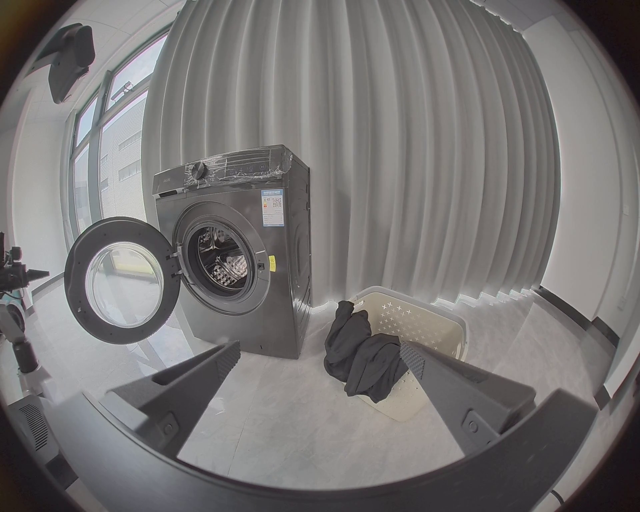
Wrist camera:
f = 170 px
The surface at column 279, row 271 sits 0.557 m from the camera.
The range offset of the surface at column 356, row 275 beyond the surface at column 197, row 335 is 0.301 m.
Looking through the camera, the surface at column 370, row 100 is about 0.712 m away.
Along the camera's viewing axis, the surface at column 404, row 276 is 1.014 m out.
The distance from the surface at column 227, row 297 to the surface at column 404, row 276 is 0.977 m.
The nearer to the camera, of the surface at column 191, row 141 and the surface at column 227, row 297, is the surface at column 227, row 297.
